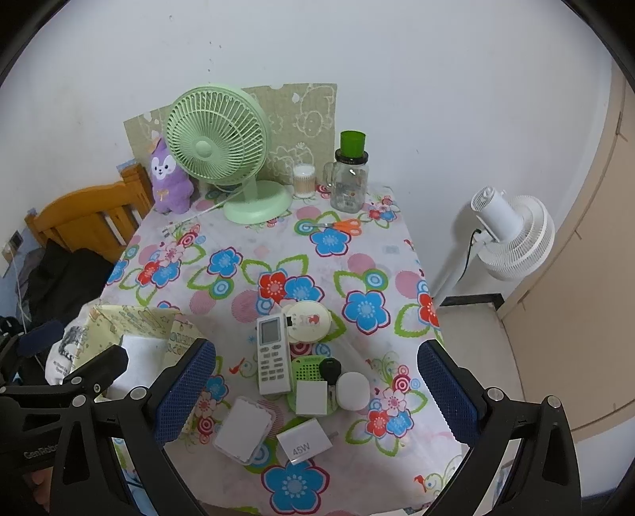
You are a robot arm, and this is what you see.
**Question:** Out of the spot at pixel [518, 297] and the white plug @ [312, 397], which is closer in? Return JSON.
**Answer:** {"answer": "white plug @ [312, 397]"}

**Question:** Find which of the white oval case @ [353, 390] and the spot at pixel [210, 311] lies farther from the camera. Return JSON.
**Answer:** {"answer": "spot at pixel [210, 311]"}

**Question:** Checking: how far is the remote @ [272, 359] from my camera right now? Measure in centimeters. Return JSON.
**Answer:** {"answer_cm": 31.7}

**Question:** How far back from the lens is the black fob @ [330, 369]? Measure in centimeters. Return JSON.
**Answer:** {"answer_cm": 31.4}

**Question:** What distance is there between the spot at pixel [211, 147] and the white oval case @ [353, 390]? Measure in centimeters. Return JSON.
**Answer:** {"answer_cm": 43.4}

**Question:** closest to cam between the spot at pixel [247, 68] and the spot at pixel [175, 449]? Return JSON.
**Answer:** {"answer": "spot at pixel [175, 449]"}

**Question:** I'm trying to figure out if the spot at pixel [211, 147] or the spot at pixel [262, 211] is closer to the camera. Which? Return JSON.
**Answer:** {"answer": "spot at pixel [211, 147]"}

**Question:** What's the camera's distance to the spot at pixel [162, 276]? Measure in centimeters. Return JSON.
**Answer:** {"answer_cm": 44.1}

